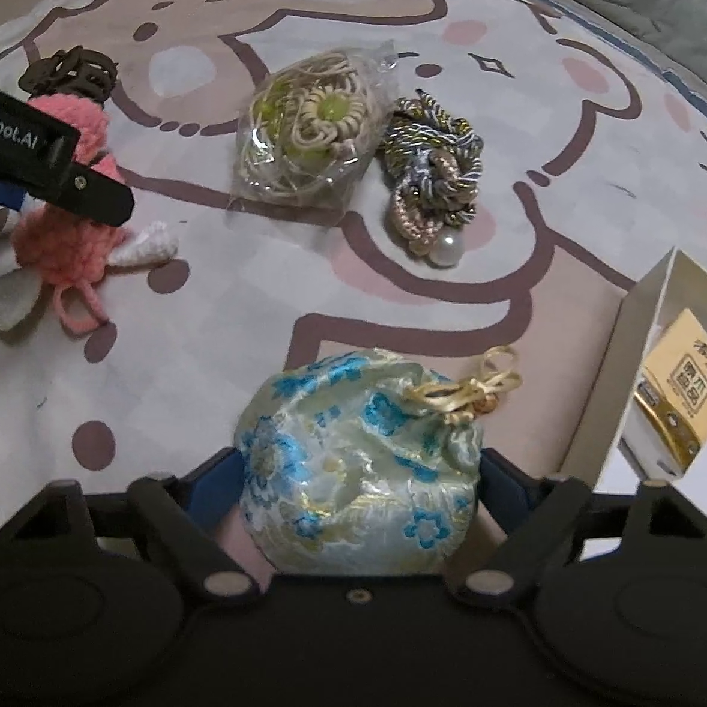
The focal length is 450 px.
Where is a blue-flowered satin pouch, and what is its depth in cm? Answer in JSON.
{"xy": [361, 477], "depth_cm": 11.6}
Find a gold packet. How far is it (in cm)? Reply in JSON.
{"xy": [688, 385], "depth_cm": 16.9}
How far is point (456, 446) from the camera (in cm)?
12.2
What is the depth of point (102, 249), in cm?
17.0
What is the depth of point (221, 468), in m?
0.12
